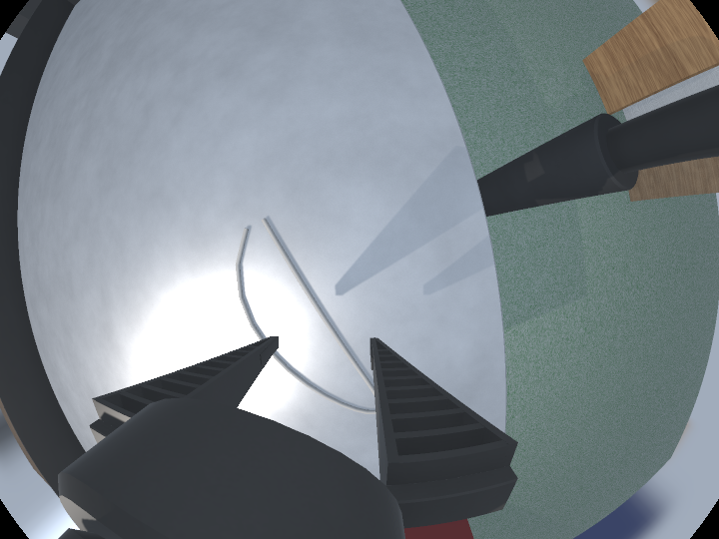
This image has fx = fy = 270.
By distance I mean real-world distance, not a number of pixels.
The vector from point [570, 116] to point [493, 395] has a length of 64.4 in.
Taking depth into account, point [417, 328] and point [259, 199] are 6.6 in apart.
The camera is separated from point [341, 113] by 7.6 in.
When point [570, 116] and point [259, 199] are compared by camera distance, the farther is point [570, 116].
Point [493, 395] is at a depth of 8.5 in.
